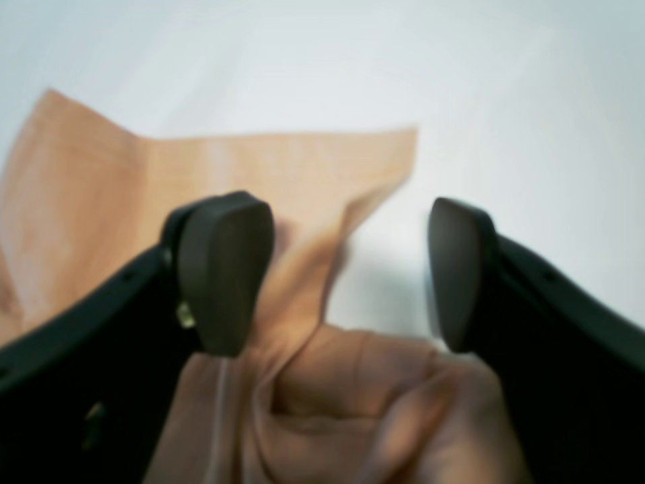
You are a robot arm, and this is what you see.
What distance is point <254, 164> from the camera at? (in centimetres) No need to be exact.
Close to 16 centimetres.

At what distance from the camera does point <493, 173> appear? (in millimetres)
Maybe 142 millimetres.

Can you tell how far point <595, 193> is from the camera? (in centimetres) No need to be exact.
13 centimetres from the camera.

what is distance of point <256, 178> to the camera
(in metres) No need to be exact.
Approximately 0.16 metres.

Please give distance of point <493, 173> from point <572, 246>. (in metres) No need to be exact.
Roughly 0.04 metres.

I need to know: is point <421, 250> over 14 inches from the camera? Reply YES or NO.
NO.

